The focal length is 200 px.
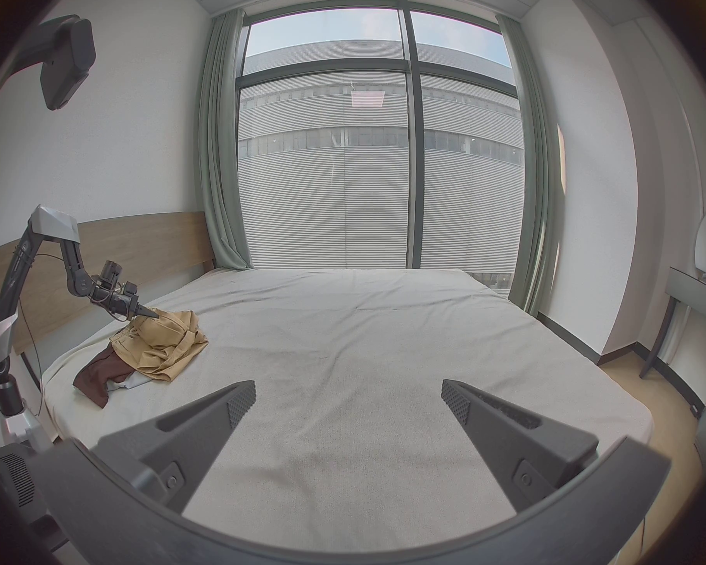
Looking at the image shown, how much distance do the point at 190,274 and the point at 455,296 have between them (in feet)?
5.754

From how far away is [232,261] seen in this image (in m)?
1.389

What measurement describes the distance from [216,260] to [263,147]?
0.981m

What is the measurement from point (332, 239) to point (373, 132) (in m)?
0.906

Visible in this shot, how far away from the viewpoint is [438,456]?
0.257 metres

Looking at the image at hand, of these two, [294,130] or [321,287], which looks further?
[294,130]

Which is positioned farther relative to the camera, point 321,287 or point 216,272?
point 216,272

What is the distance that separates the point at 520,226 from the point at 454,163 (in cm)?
78.8

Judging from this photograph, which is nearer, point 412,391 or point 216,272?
point 412,391

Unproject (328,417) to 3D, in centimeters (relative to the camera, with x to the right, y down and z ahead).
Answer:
(-4.8, 26.6, 34.8)

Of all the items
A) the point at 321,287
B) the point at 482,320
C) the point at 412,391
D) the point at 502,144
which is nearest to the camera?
the point at 412,391

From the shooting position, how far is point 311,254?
1.575 m

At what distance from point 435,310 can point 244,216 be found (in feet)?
5.141

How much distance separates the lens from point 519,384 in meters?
0.378

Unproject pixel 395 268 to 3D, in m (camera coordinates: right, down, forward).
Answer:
(0.311, -0.100, 1.459)

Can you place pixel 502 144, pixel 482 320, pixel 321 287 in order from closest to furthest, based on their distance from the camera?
pixel 482 320
pixel 321 287
pixel 502 144

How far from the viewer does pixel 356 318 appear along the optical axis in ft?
2.433

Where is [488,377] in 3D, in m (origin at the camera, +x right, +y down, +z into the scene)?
(0.342, 0.239, 0.419)

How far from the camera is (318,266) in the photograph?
1.602 m

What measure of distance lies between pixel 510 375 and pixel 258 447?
1.956 ft

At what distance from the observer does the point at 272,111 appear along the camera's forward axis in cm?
124.2

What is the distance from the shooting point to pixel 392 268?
1.613 m

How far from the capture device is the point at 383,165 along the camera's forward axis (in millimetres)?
1388
